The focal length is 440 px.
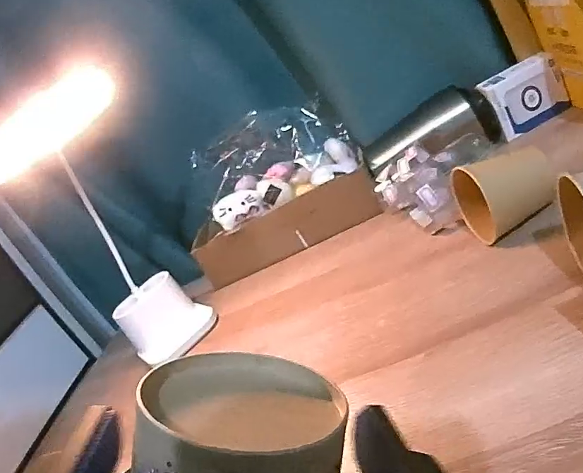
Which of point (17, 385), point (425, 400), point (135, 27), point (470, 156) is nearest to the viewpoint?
point (425, 400)

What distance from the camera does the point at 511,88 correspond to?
47.0 centimetres

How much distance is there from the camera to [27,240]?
61.4cm

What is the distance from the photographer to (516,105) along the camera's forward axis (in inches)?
18.79

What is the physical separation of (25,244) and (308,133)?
0.471m

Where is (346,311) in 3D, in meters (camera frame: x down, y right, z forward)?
(0.066, 0.049, 0.383)

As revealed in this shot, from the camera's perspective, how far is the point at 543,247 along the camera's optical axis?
0.989 feet

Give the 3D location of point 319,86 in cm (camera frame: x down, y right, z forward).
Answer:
(-20.3, 4.1, 56.2)

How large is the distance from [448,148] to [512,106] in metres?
0.158

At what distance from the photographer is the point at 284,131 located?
57.5 centimetres

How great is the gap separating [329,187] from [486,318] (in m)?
0.286

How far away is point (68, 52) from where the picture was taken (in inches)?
21.36

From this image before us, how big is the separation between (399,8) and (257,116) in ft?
0.791

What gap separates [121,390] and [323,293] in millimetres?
277

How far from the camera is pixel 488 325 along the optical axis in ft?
0.886

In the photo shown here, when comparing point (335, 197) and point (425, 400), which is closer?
point (425, 400)

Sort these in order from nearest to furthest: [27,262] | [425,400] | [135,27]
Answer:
[425,400] < [135,27] < [27,262]

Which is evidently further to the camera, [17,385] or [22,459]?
[17,385]

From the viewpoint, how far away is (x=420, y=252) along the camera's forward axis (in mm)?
401

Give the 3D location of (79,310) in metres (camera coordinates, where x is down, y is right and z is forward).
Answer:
(0.120, -0.359, 0.669)

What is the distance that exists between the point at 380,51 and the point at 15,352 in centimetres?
64.0

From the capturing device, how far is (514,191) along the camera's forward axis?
31.4 centimetres
